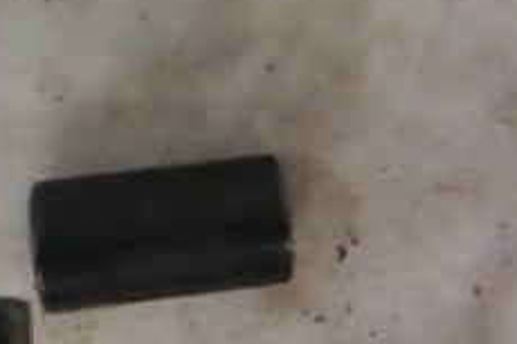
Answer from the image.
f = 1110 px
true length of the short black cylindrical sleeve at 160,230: 3 cm
